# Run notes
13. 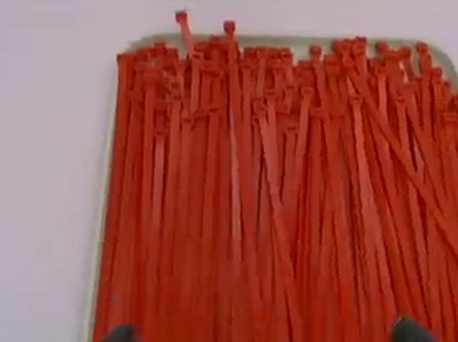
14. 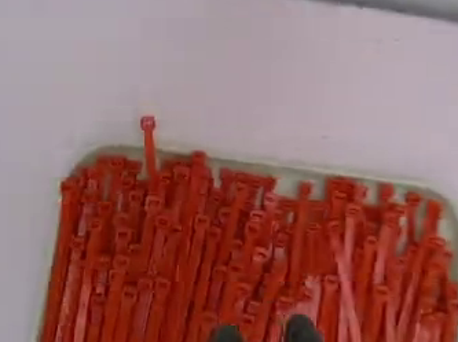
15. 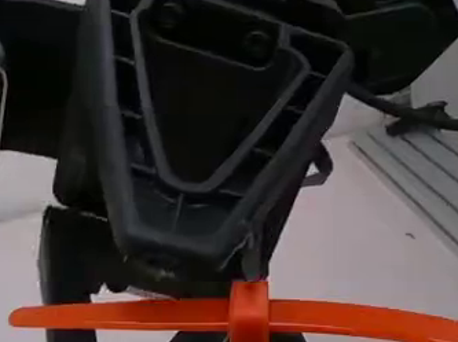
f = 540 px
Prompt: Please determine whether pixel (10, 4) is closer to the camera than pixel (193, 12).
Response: nope

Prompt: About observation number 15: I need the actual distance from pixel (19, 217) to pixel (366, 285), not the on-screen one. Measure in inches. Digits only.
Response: 24

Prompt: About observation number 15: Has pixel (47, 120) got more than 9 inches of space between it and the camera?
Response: nope

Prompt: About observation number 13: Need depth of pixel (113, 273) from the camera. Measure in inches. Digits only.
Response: 12

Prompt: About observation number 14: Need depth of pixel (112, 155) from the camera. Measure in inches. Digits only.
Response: 14

